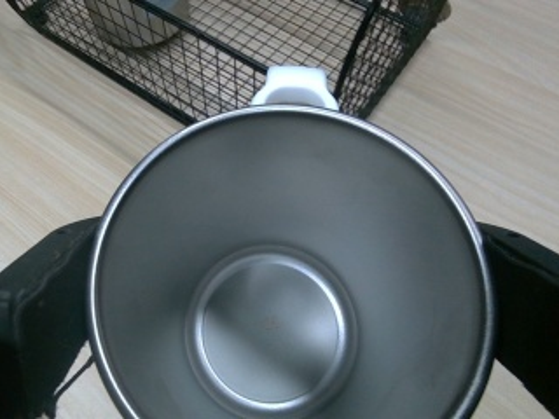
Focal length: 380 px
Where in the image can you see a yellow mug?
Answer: Not in view.
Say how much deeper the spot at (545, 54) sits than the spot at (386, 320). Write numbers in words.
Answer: Twenty-five centimetres.
